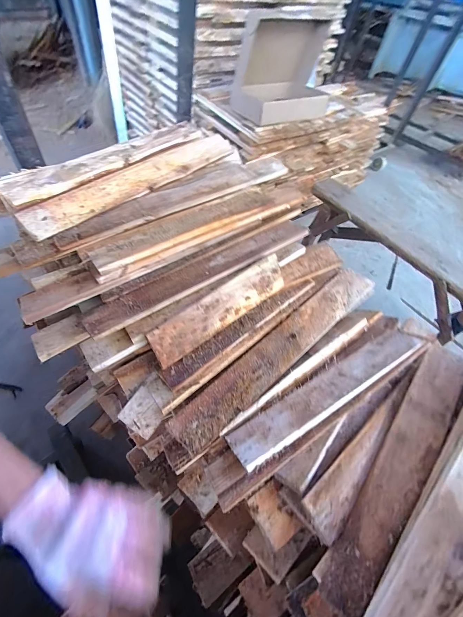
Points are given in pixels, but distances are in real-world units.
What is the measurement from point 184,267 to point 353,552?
525mm

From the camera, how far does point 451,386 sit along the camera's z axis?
0.543 metres

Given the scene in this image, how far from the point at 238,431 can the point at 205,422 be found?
6.3 cm

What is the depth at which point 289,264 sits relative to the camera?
66.0cm

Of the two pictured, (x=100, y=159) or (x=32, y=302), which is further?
(x=100, y=159)

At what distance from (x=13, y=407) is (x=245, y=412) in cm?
109.6

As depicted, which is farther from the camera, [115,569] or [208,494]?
[208,494]

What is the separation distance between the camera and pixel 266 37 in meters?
1.123

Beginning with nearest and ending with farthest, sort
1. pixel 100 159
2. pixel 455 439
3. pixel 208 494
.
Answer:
1. pixel 455 439
2. pixel 208 494
3. pixel 100 159

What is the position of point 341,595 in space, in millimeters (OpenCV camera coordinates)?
(136, 360, 354)

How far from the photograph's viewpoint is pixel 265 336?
568mm

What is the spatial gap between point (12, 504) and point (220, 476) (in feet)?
0.892

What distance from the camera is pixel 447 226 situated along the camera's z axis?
2.196 metres

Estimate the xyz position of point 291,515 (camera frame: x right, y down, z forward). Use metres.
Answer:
(0.087, 0.310, 0.418)

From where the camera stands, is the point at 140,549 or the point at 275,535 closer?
the point at 140,549

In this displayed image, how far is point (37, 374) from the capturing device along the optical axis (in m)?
1.167

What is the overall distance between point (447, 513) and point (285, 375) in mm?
282

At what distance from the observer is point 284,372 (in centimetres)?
54.0

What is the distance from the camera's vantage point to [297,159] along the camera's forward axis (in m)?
1.453

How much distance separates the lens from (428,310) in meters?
1.628

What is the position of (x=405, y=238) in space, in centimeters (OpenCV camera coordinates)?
(76.6, -30.9, 129.5)

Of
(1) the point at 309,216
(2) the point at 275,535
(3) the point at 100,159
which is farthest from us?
(1) the point at 309,216

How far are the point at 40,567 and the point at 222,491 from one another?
0.231 m
